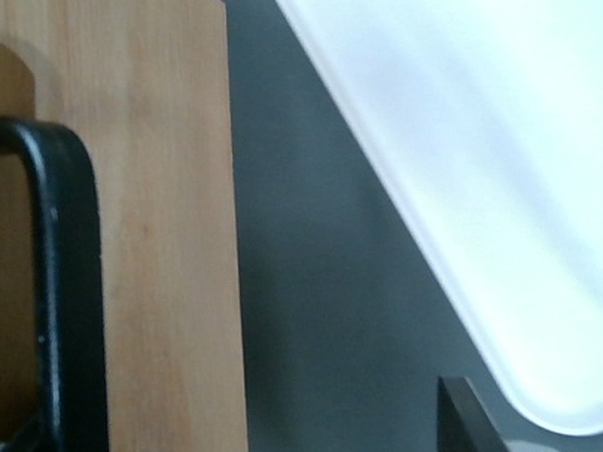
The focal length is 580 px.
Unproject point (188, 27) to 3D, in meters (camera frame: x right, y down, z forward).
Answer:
(-0.043, -0.075, 0.212)

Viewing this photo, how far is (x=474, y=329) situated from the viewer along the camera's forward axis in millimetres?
339

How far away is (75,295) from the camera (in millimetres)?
121

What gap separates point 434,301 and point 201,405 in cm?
19.1

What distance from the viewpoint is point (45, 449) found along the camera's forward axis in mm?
114

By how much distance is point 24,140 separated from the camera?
0.123m

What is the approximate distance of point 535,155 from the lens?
1.042ft

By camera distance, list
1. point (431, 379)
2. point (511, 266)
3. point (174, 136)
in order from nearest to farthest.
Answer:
1. point (174, 136)
2. point (511, 266)
3. point (431, 379)

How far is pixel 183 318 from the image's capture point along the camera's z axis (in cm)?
19.7

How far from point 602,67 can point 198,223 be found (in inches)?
9.15

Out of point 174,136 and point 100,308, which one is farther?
point 174,136

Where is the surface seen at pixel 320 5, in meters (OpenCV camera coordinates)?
(0.013, -0.150, 0.379)

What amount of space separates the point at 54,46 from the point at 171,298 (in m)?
0.087

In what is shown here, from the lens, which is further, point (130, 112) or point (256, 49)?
point (256, 49)

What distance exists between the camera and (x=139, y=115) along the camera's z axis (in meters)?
0.189

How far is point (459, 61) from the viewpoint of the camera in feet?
1.100

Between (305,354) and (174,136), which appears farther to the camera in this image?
(305,354)

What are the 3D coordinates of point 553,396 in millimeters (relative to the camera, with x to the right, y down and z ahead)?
(138, 93, 320)

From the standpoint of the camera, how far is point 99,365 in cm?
12.6

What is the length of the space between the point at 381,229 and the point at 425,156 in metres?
0.054

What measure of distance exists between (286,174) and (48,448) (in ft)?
0.978

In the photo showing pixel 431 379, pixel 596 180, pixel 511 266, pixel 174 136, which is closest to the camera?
pixel 174 136

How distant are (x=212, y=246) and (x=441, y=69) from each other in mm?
201
